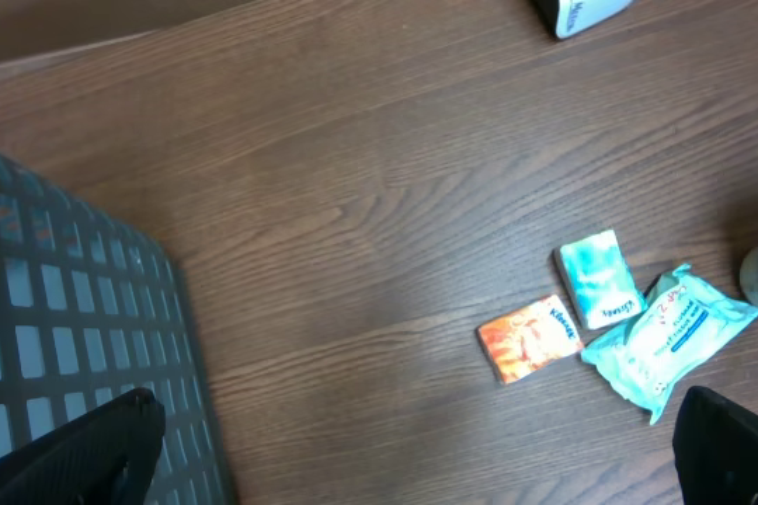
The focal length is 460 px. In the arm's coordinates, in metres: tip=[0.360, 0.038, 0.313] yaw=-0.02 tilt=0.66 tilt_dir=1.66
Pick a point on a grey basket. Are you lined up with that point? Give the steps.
Grey basket: pixel (73, 331)
Where the gripper would land if lowered straight down: (433, 360)
Offset right in the picture: about -0.196 m
Offset up in the picture: about 0.019 m
Picture right, in the arm's axes = (cos(yaw), sin(yaw)) = (cos(-0.02), sin(-0.02)) = (1.000, -0.020)
Picture up, in the arm's axes = (-sin(yaw), cos(yaw)) = (0.020, 1.000)
Move = offset right * picture right + offset up * picture up = -0.196 * (1.000, -0.020) + 0.019 * (0.020, 1.000) = (-0.196, 0.023) m
New position = tip + move = (0.360, 0.038) + (-0.196, 0.023) = (0.164, 0.061) m
Distance to move = sqrt((-0.196)^2 + 0.023^2) = 0.197 m
Lined up (within 0.02 m)? 0.197 >= 0.02, so no
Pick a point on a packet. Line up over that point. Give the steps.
Packet: pixel (660, 344)
Where the gripper would land if lowered straight down: (433, 360)
Offset right in the picture: about 0.185 m
Offset up in the picture: about 0.015 m
Picture right, in the arm's axes = (cos(yaw), sin(yaw)) = (cos(-0.02), sin(-0.02)) = (1.000, -0.020)
Picture up, in the arm's axes = (-sin(yaw), cos(yaw)) = (0.020, 1.000)
Move = offset right * picture right + offset up * picture up = 0.185 * (1.000, -0.020) + 0.015 * (0.020, 1.000) = (0.185, 0.011) m
New position = tip + move = (0.360, 0.038) + (0.185, 0.011) = (0.545, 0.049) m
Distance to move = sqrt(0.185^2 + 0.011^2) = 0.185 m
Lined up before the move (within 0.02 m)? 0.185 >= 0.02, so no
